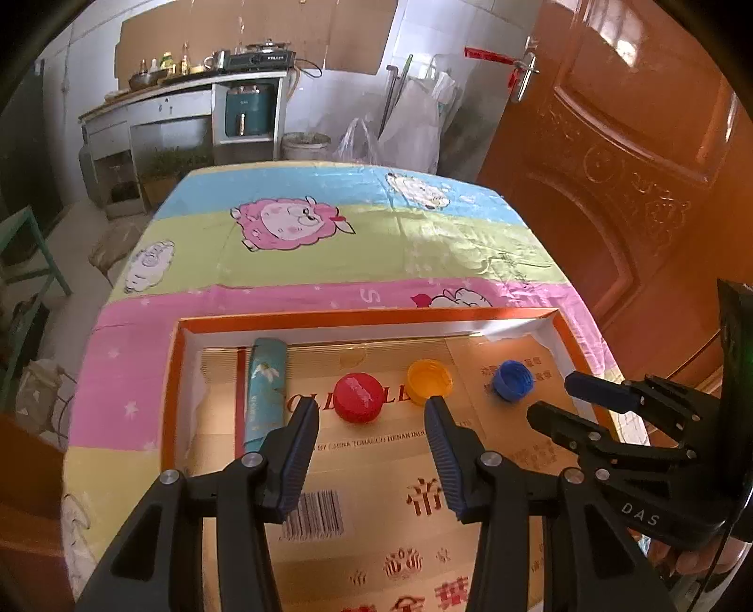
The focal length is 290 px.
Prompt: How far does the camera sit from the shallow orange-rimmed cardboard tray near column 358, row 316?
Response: 7.1 inches

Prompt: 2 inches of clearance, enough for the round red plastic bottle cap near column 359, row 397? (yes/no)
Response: yes

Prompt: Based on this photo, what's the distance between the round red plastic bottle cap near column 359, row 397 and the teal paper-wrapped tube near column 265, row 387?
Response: 2.1 inches

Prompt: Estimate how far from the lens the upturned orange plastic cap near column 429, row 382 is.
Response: 7.2 inches

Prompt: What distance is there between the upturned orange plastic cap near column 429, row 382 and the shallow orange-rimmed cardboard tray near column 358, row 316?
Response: 2.5 inches

